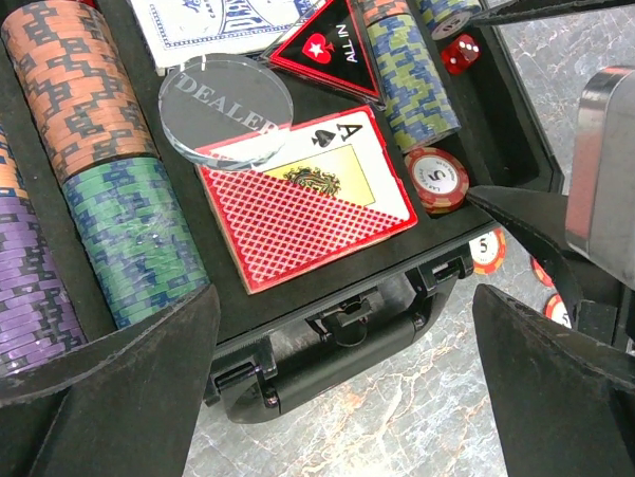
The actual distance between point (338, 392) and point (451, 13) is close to 229 millimetres.
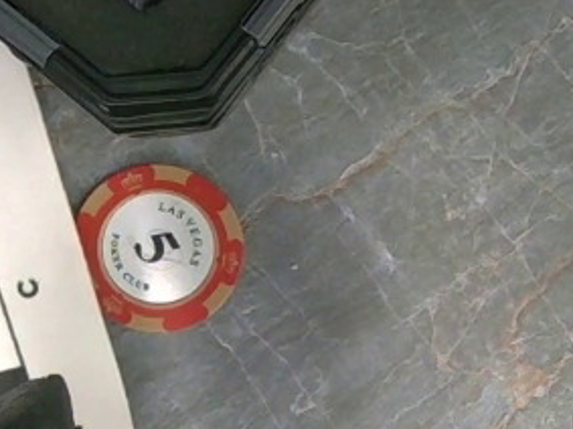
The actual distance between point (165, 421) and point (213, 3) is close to 108 millimetres.
